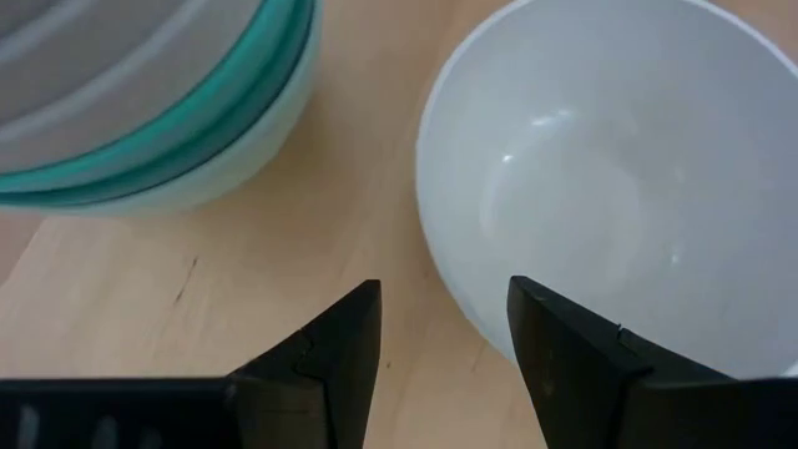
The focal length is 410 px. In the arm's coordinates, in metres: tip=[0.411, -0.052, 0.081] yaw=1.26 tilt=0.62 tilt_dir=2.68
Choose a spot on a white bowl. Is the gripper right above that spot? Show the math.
White bowl: at (607, 166)
Spot straight below the gripper: (406, 315)
Gap right in the image ~ 0.094 m
Gap up in the image ~ 0.068 m
Image right, in the arm's axes = (cos(yaw), sin(yaw)) = (cos(1.26), sin(1.26)) = (0.306, 0.952)
Image up, in the arm's axes = (-sin(yaw), cos(yaw)) = (-0.952, 0.306)
Move = gap right * image right + gap up * image up = 0.094 * (0.306, 0.952) + 0.068 * (-0.952, 0.306) = (-0.036, 0.110) m
Target = tip + move = (0.411, -0.052) + (-0.036, 0.110) = (0.375, 0.058) m
Distance to move = sqrt((-0.036)**2 + 0.110**2) = 0.116 m
Lined up (within 0.02 m)? 0.116 >= 0.02, so no
